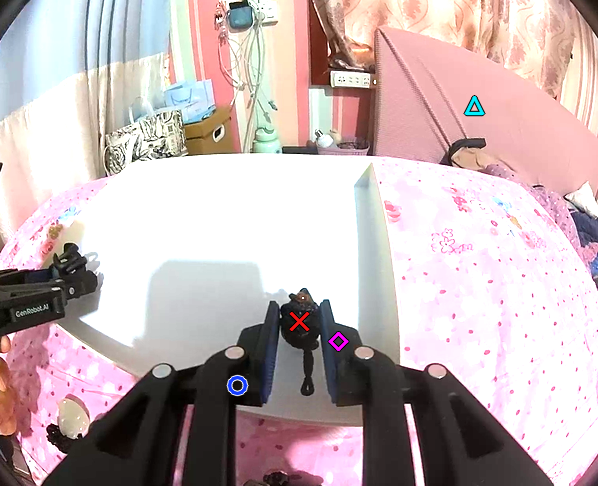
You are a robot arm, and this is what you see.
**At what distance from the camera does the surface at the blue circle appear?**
The camera sees the surface at the blue circle at a depth of 6.5 cm.

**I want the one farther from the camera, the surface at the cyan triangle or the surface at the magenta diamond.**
Of the surface at the cyan triangle and the surface at the magenta diamond, the more distant from the viewpoint is the surface at the cyan triangle.

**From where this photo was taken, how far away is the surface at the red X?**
The depth of the surface at the red X is 11.7 cm.

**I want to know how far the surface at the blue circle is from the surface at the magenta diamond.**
The vector from the surface at the blue circle to the surface at the magenta diamond has a length of 4.0 cm.

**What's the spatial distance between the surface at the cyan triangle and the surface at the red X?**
distance from the surface at the cyan triangle to the surface at the red X is roughly 100.5 cm

